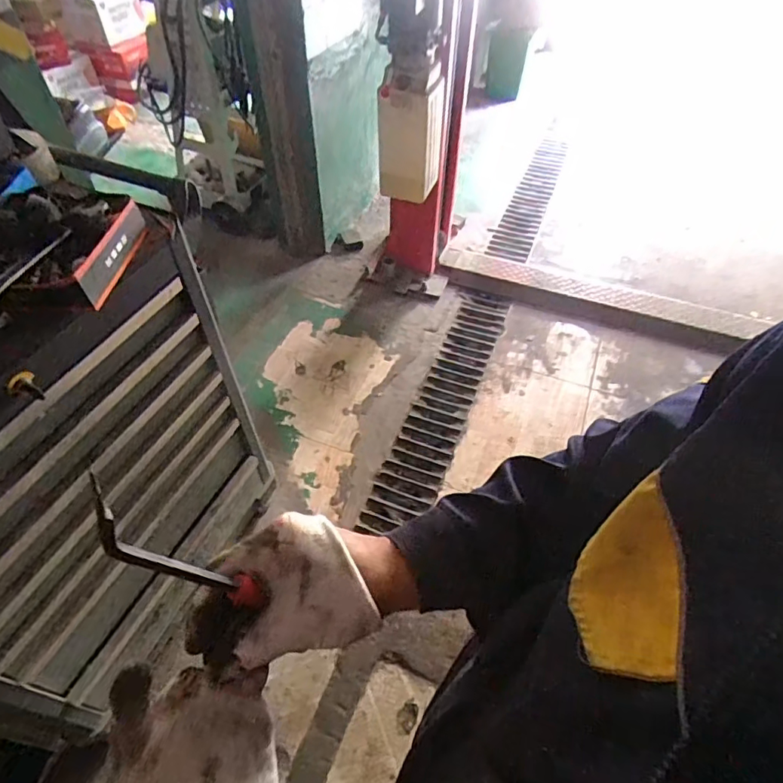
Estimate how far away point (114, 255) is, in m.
0.753
